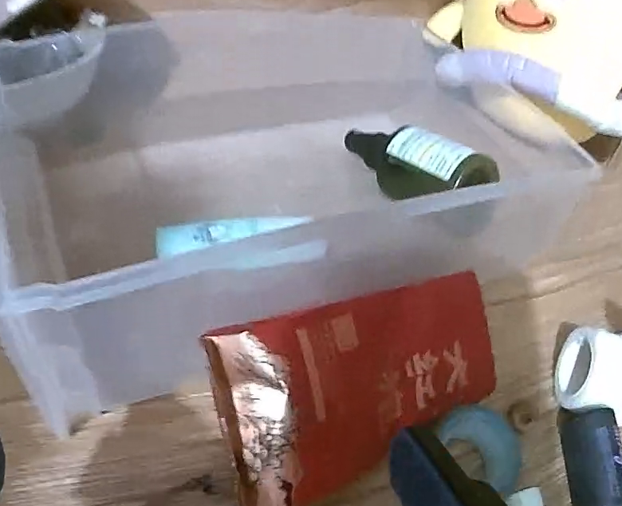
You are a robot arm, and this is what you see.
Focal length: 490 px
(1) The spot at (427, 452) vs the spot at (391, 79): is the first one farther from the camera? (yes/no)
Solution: no
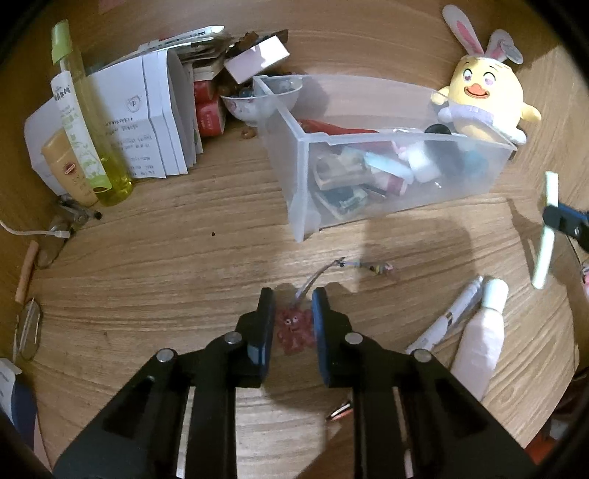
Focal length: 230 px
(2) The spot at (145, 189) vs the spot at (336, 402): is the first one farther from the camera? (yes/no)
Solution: yes
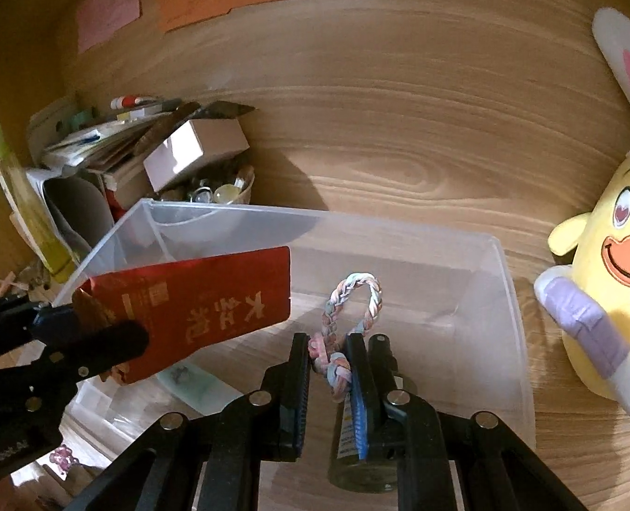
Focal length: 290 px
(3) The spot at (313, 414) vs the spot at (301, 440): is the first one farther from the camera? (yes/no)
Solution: yes
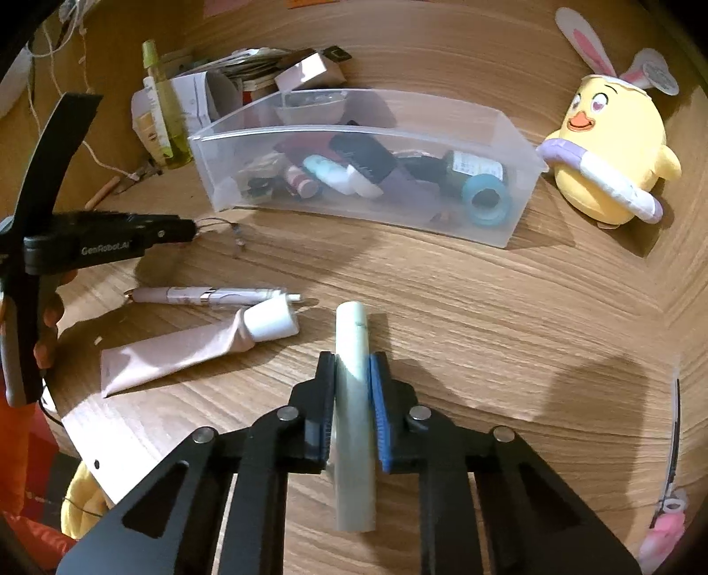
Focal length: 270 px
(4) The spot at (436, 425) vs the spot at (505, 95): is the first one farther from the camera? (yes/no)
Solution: no
